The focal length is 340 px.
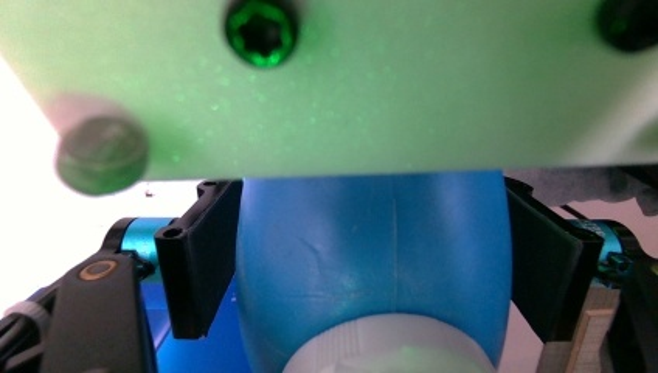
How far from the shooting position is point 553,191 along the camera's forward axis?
0.369 meters

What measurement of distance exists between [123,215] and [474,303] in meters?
0.308

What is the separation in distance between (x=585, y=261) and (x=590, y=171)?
0.359 metres

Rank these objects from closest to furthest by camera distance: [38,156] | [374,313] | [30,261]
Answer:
[374,313] → [38,156] → [30,261]

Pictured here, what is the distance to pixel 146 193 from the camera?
28.3 centimetres

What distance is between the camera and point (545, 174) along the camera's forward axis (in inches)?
13.90

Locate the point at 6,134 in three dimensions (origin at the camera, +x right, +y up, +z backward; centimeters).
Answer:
(-25.3, 4.1, -26.3)

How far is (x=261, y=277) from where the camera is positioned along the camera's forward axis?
0.201 feet

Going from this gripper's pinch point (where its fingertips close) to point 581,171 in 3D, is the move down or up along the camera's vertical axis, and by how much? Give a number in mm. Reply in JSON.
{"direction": "up", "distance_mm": 23}

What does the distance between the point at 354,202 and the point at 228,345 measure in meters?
0.225

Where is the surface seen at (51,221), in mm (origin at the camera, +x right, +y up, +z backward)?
(-242, -30, -292)

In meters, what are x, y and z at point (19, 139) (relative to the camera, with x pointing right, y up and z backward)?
(-0.245, 0.038, -0.265)

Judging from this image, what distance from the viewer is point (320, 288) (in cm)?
5.8

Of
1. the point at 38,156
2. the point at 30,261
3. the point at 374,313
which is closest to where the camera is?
the point at 374,313

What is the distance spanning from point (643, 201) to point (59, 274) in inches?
23.40

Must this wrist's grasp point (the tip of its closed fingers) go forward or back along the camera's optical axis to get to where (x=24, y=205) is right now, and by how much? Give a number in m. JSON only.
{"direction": "forward", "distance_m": 0.172}

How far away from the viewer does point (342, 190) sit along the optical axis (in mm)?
59

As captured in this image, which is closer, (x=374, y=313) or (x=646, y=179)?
(x=374, y=313)

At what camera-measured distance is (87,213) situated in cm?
28.9

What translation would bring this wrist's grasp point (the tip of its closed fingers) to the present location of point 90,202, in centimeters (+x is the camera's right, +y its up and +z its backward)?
(-21.3, -0.6, -17.1)

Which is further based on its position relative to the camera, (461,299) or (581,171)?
(581,171)

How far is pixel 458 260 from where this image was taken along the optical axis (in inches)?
2.37

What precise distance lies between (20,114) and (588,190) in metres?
0.544

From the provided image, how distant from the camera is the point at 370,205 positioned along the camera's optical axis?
0.059 meters

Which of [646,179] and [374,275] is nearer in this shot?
[374,275]

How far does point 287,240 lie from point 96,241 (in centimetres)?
31.6

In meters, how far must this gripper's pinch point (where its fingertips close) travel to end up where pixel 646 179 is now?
0.347
